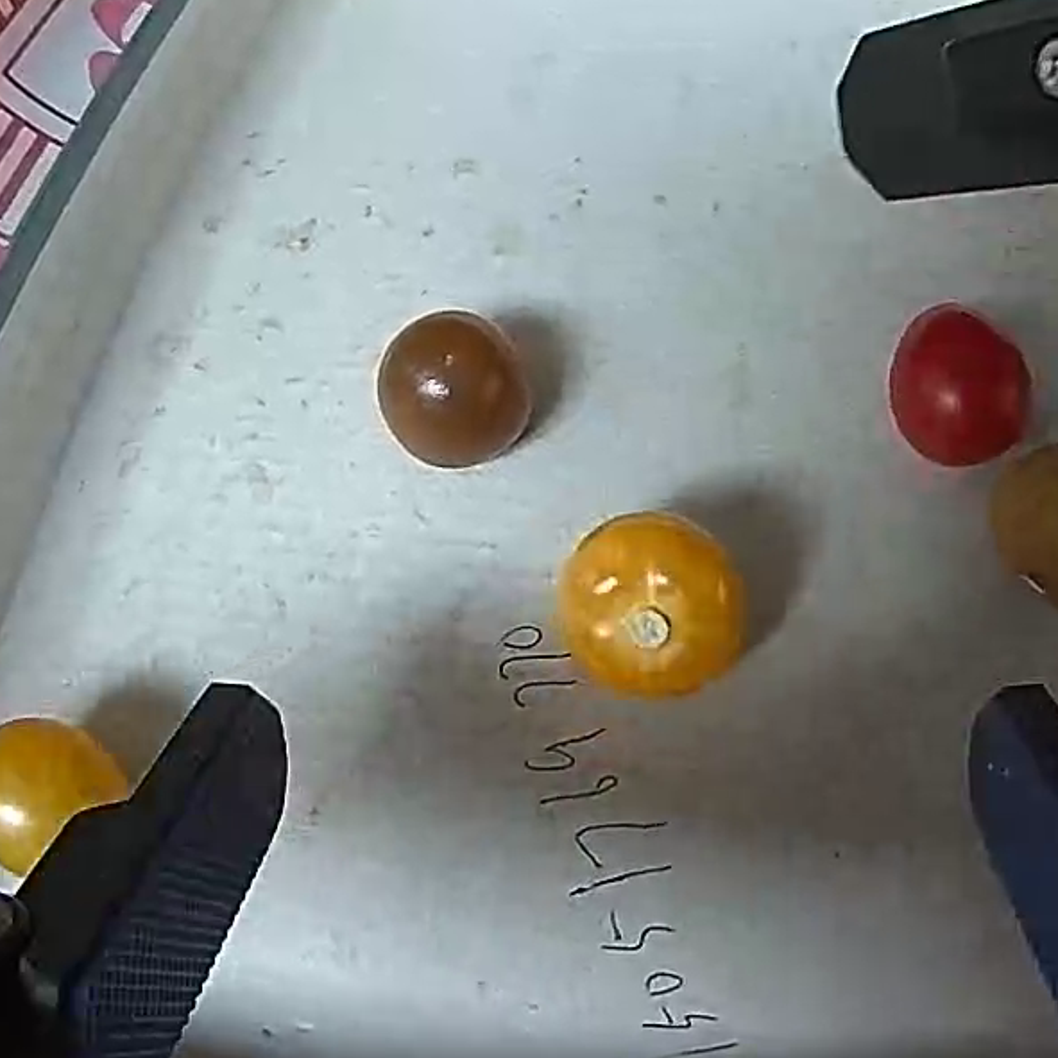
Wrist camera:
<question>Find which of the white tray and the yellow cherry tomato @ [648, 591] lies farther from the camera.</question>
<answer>white tray</answer>
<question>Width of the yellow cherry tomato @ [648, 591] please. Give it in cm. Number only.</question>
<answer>2.3</answer>
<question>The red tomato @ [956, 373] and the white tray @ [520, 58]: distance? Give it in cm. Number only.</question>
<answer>12.1</answer>
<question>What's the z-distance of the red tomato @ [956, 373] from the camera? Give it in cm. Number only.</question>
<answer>15.4</answer>
